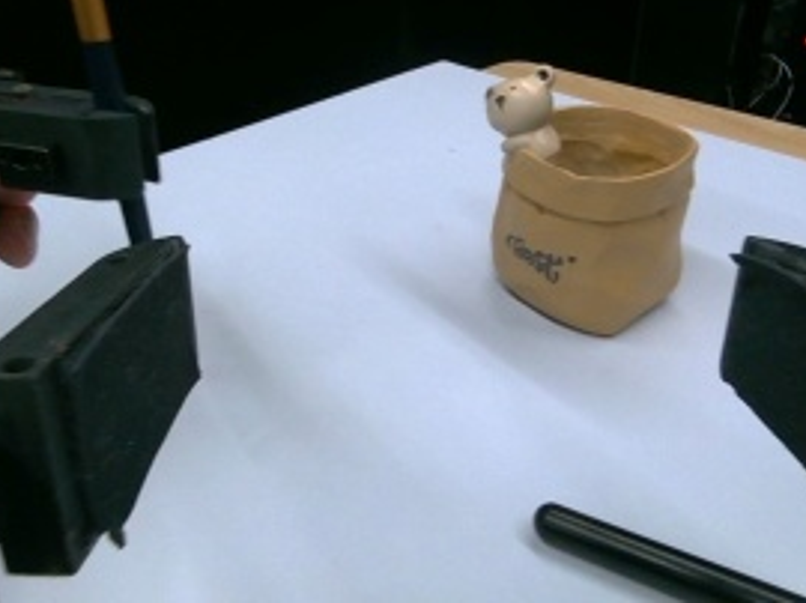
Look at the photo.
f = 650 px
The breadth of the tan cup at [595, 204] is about 7.7 cm.
